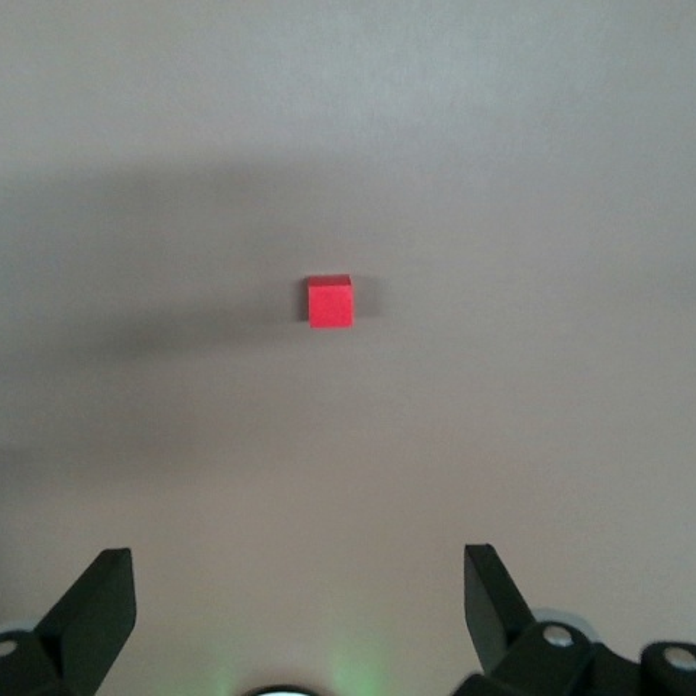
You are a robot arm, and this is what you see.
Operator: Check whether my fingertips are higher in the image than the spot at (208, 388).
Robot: No.
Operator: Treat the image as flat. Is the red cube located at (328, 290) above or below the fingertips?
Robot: Above.
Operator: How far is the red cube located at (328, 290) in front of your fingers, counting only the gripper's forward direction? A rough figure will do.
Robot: ~29 cm.
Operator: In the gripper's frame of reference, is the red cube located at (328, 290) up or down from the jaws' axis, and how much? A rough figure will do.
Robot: Up 7 cm.
